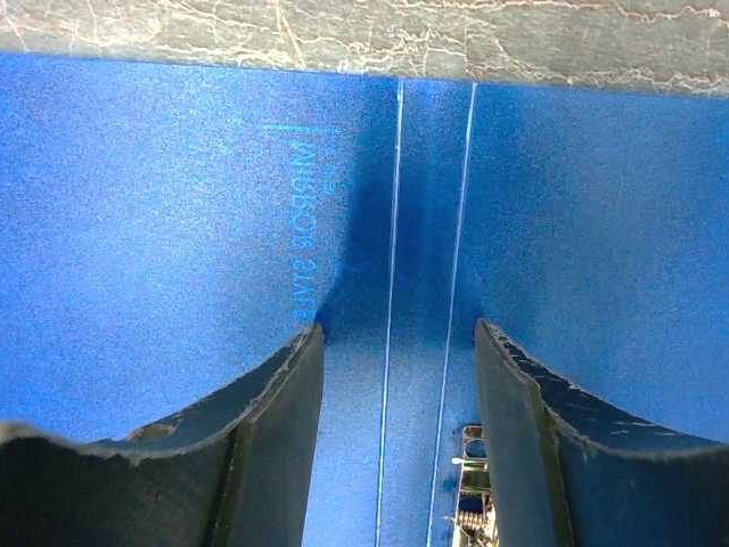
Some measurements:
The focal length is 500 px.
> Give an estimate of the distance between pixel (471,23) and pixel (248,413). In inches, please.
4.0
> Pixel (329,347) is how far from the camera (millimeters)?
153
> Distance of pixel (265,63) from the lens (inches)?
5.0
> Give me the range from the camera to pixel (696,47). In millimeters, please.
114
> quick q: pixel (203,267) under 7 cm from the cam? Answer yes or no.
No.
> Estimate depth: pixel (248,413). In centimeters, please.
8.4
